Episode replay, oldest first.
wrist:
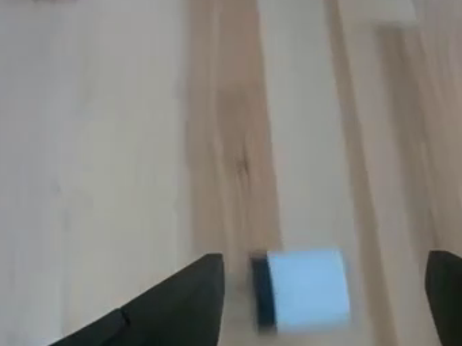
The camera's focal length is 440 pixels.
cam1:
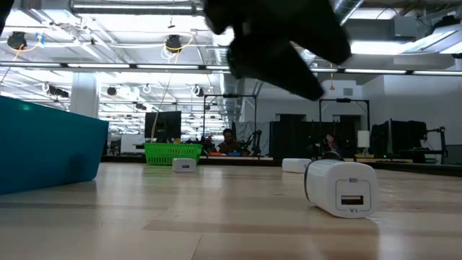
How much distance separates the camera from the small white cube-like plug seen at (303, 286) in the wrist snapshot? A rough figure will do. ~160 mm
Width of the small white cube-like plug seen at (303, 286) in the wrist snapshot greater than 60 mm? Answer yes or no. no
